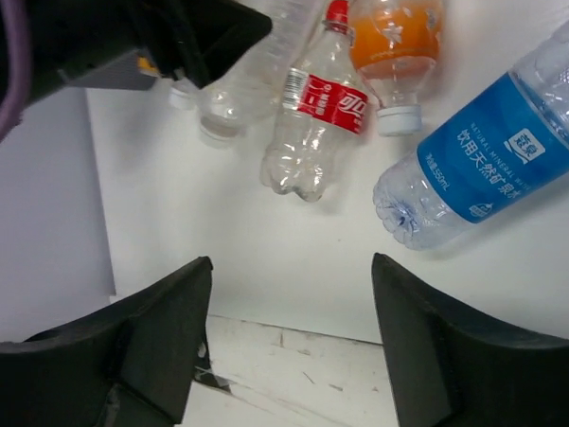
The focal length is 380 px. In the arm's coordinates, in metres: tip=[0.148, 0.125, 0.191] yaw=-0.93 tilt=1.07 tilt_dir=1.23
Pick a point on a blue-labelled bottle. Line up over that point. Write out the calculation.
Blue-labelled bottle: at (491, 157)
Spot straight below the gripper: (438, 236)
Offset right in the picture: about 0.038 m
Offset up in the picture: about 0.045 m
Picture right, in the arm's axes = (cos(yaw), sin(yaw)) = (cos(-0.93), sin(-0.93)) = (0.598, -0.802)
Picture up, in the arm's axes = (-sin(yaw), cos(yaw)) = (0.802, 0.598)
Move = offset right * picture right + offset up * picture up = 0.038 * (0.598, -0.802) + 0.045 * (0.802, 0.598) = (0.059, -0.004) m
Goal = tip + move = (0.148, 0.125) + (0.059, -0.004) = (0.207, 0.121) m
Distance to move = sqrt(0.059^2 + (-0.004)^2) = 0.059 m
Lined up before moving (within 0.02 m)? 0.059 >= 0.02, so no
